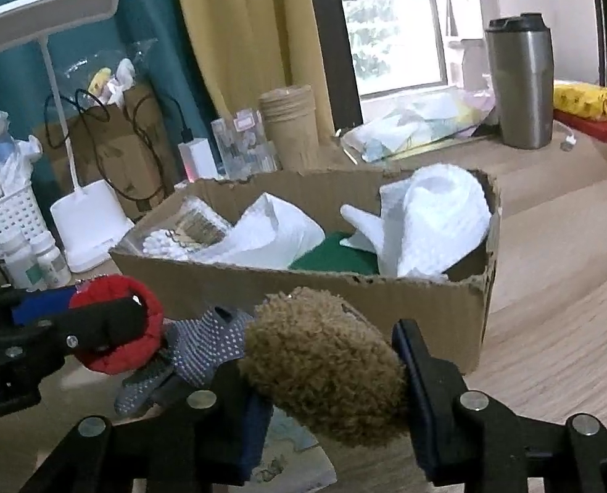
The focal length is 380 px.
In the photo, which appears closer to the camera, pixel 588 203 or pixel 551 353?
pixel 551 353

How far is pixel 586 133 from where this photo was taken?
0.407 m

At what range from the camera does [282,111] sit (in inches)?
18.05

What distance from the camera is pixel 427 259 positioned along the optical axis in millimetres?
167

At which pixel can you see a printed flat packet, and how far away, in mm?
(279, 473), 139 mm

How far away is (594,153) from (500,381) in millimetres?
362

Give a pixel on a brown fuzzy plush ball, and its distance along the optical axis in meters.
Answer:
(326, 368), 0.089 meters

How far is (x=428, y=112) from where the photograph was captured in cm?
47.3

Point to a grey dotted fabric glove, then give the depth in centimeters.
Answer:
(200, 350), 21.2 centimeters

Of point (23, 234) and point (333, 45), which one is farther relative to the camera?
point (333, 45)

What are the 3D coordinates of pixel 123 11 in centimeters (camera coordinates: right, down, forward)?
(-26.3, -32.5, 42.0)

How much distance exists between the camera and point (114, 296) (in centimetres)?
16.4

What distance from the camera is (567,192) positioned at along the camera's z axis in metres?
0.303

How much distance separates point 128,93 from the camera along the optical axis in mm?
435

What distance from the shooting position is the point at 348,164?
1.610 feet

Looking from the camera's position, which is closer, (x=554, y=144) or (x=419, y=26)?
(x=554, y=144)

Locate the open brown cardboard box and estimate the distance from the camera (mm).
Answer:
(434,314), 162 mm

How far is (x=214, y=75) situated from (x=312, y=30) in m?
0.161

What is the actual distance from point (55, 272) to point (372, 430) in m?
0.408

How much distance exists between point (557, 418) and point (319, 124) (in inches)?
19.69

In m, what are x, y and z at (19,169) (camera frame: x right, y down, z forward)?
(-0.356, -0.089, 0.370)
